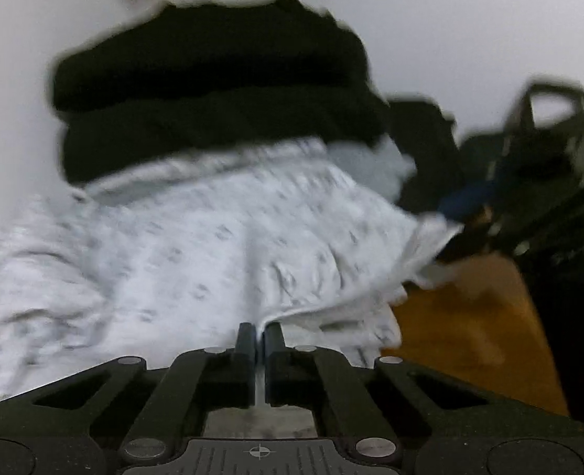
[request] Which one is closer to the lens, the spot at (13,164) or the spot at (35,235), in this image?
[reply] The spot at (35,235).
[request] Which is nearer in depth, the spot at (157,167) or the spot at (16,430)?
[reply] The spot at (16,430).
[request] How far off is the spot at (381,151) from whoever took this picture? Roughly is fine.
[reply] 32 centimetres.
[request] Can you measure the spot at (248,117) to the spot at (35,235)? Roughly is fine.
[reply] 18 centimetres.
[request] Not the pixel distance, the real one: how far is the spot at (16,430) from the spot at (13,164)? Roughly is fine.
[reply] 32 centimetres.
